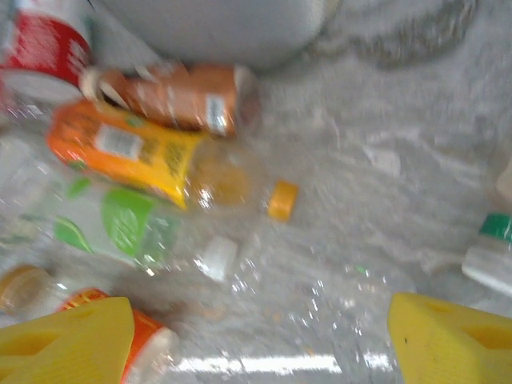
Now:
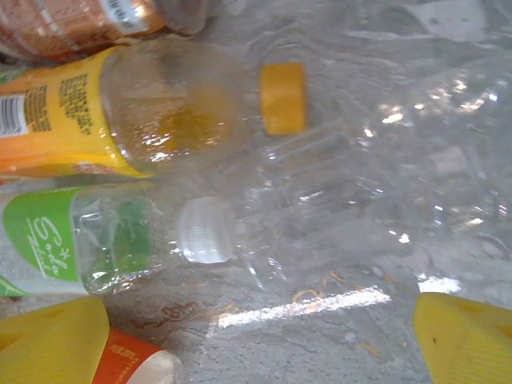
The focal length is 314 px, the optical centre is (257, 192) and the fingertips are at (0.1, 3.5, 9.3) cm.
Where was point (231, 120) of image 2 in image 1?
[249, 198]
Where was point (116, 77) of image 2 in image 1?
[200, 152]
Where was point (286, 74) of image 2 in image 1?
[289, 190]
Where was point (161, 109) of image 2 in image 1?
[215, 177]
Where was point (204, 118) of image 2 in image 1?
[236, 192]
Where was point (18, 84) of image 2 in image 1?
[139, 130]
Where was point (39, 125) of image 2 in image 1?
[145, 160]
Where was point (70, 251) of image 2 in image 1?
[137, 237]
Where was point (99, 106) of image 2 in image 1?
[186, 165]
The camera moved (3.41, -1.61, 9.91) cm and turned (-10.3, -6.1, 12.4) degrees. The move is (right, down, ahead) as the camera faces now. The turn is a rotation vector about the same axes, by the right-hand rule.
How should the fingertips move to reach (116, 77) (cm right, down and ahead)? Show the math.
In image 1: (200, 152)
Lens distortion: small
Without the rotation = (200, 152) rotated by (10.3, 6.1, -12.4) degrees = (219, 104)
Disparity in x = 219 - 116 = 103 px
Pixels from centre = 219 - 257 = -38 px
Depth = (focal length * move right - pixels from centre * move ahead) / disparity = (314 * 3.41 - (-38) * 9.91) / 103 = (1070.74 - (-376.58)) / 103 = 1447.32 / 103 = 14.1 cm
Right of the camera = (x - centre x) * depth / focal length = (116 - 257) * 14.1 / 314 = -6.3 cm
Down from the camera = (y - centre y) * depth / focal length = (77 - 192) * 14.1 / 314 = -5.2 cm
From the fingertips = (right, down, depth) - fingertips = (-6.3, -5.2, 14.1) - (0.1, 3.5, 9.3) = (-6.4, -8.7, 4.8) cm
Would closing now pinch that exact spot? no
